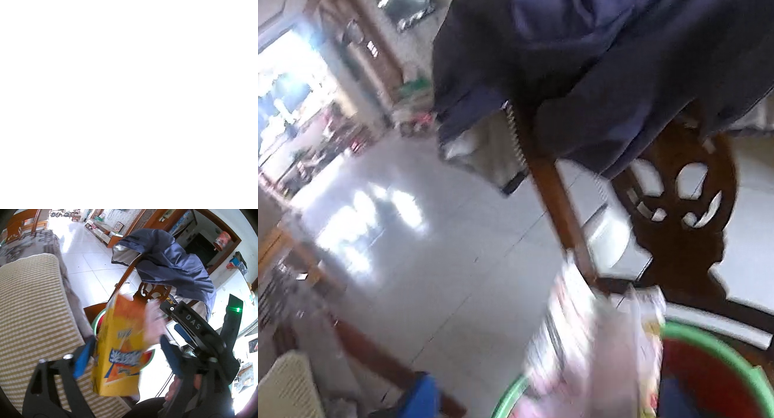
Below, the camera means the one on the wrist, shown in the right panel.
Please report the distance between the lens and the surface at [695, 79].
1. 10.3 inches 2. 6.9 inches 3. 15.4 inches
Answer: 1.
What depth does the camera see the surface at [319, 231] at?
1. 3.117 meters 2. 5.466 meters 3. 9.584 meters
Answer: 1.
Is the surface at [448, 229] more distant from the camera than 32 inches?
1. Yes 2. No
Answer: 1.
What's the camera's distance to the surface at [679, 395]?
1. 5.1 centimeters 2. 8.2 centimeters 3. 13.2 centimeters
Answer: 2.
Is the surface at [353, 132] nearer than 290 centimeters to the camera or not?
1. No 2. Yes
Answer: 1.
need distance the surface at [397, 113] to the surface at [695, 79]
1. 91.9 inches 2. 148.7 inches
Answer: 2.
